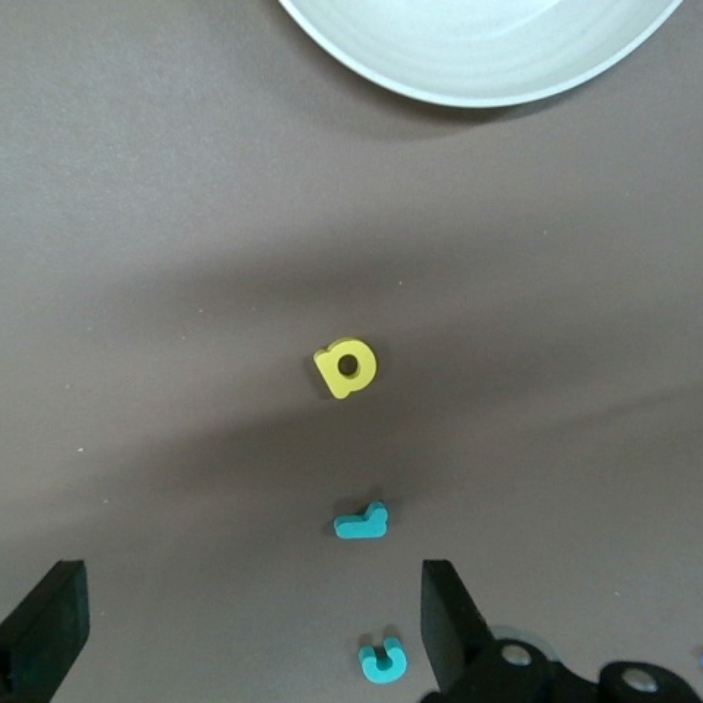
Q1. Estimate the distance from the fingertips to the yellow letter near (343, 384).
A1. Roughly 117 mm.

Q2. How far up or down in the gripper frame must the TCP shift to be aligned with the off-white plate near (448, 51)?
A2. Up 181 mm.

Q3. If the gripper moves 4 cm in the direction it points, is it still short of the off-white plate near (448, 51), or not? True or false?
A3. True.

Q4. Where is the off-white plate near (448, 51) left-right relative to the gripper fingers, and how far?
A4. Right 75 mm.

